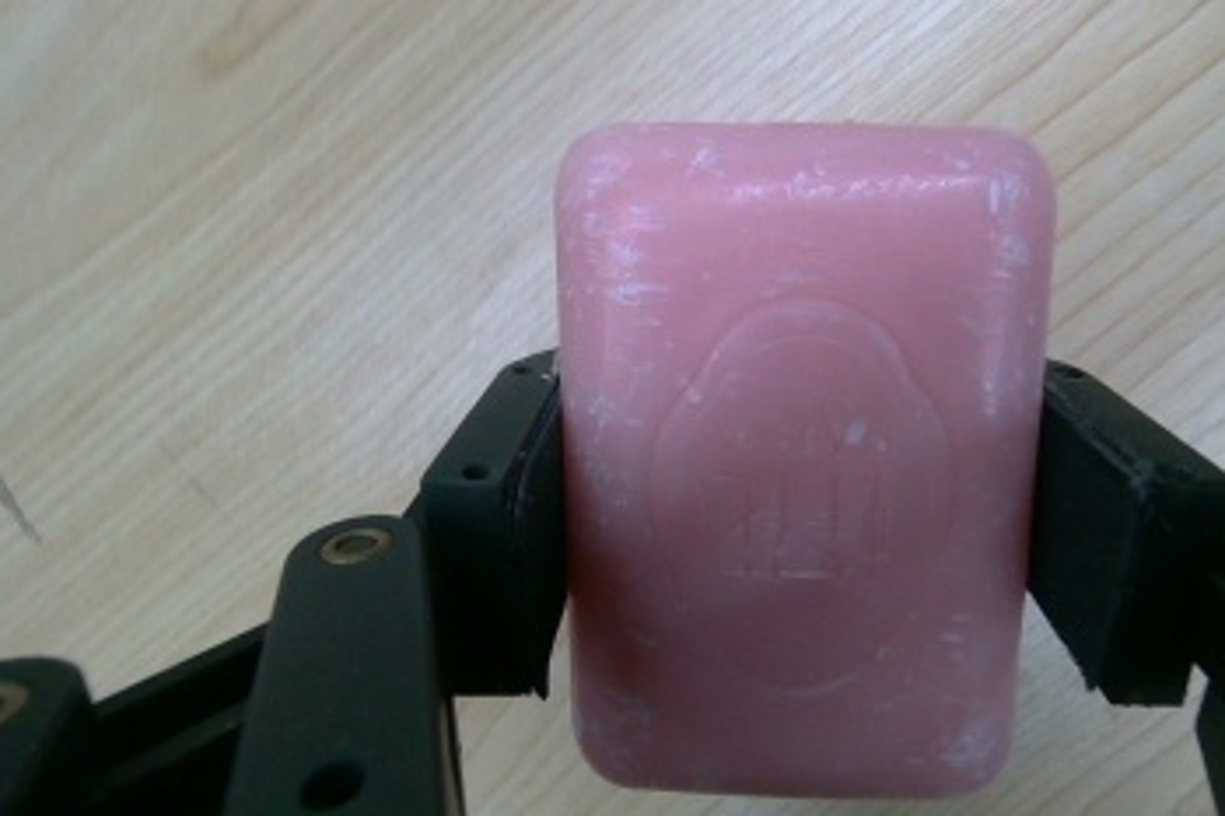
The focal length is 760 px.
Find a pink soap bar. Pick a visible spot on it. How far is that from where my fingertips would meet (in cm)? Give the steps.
Where the fingertips would meet: pixel (775, 446), depth ≈ 11.4 cm
Pink soap bar: pixel (806, 264), depth ≈ 7.3 cm
Ahead = object depth - fingertip depth = 7.3 - 11.4 = -4.1 cm
Right of the fingertips ≈ 0.0 cm
Down from the fingertips ≈ -2.0 cm
Distance = sqrt(ahead^2 + right^2 + down^2) = sqrt((-4.1)^2 + 0.0^2 + (-2.0)^2) = 4.6 cm
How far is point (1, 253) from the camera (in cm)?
14.8
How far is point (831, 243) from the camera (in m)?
0.07
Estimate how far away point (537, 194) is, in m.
0.14
